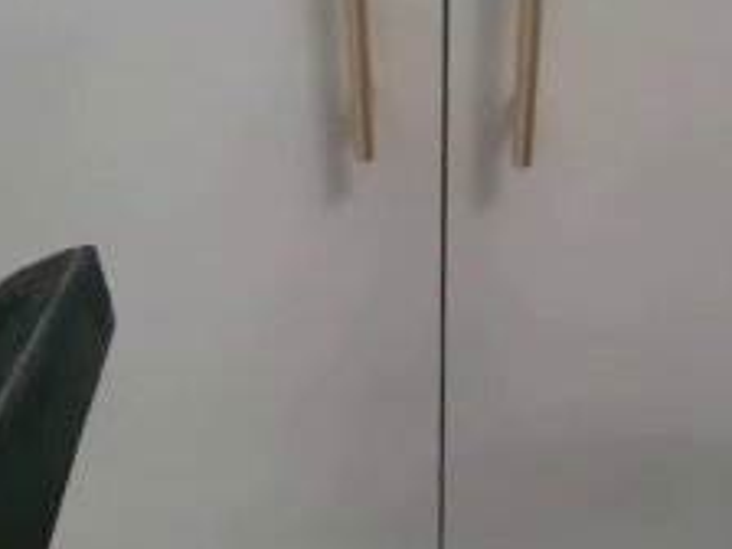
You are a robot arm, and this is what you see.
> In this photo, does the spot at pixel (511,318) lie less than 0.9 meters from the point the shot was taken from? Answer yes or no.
yes
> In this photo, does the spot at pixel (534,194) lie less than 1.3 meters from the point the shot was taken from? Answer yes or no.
yes
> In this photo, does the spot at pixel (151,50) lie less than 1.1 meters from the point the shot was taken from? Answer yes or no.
yes
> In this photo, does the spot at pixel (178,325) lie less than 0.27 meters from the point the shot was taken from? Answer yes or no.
no
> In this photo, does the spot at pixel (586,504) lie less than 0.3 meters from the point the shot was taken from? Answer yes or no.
no
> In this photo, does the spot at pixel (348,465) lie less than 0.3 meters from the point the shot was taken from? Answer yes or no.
no
